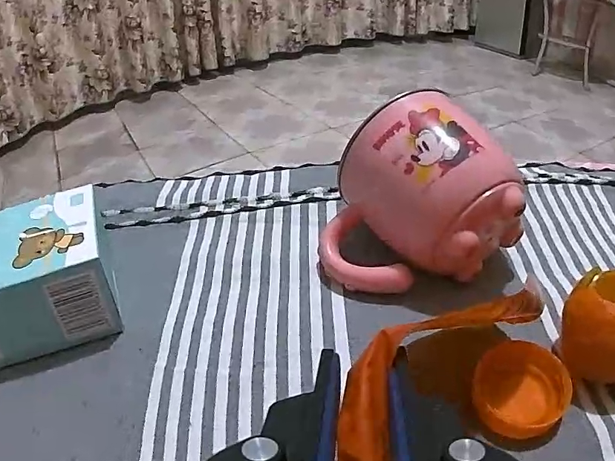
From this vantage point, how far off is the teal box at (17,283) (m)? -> 0.152 meters, roughly.
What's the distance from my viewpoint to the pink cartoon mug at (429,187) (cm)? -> It's roughly 18.9 centimeters from the lens.
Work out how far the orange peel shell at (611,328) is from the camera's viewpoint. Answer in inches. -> It's about 6.0 inches away.
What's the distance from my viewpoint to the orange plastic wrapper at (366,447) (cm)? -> Depth: 9.9 centimeters.
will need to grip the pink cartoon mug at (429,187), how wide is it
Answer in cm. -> I'd put it at 9.8 centimeters.
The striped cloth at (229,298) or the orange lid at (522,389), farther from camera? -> The striped cloth sits farther back.
